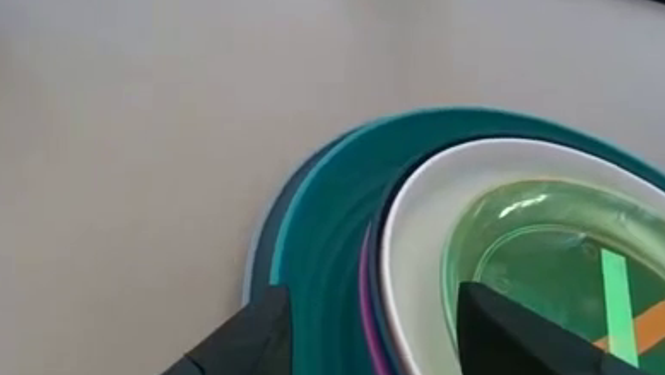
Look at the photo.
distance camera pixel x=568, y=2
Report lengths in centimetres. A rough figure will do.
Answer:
~52 centimetres
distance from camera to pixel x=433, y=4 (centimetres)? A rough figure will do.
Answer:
~45 centimetres
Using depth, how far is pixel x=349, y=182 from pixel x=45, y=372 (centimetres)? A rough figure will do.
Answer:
~13 centimetres
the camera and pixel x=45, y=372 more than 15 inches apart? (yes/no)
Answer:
No
